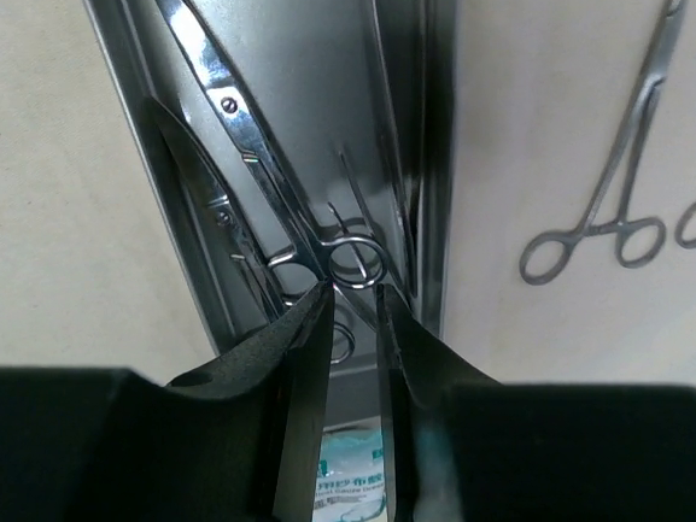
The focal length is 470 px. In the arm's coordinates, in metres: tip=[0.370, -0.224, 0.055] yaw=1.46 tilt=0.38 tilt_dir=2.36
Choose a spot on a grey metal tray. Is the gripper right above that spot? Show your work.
Grey metal tray: pixel (284, 6)
Spot straight below the gripper: (332, 225)
Offset right in the picture ~ -0.011 m
Offset up in the picture ~ 0.077 m
Picture right, in the arm's axes = (cos(yaw), sin(yaw)) = (cos(1.46), sin(1.46)) = (0.111, 0.994)
Picture up, in the arm's axes = (-sin(yaw), cos(yaw)) = (-0.994, 0.111)
Move = offset right * picture right + offset up * picture up = -0.011 * (0.111, 0.994) + 0.077 * (-0.994, 0.111) = (-0.078, -0.002) m
Target = tip + move = (0.370, -0.224) + (-0.078, -0.002) = (0.292, -0.226) m
Distance to move = sqrt((-0.078)**2 + (-0.002)**2) = 0.078 m
Lined up (within 0.02 m)? 0.078 >= 0.02, so no
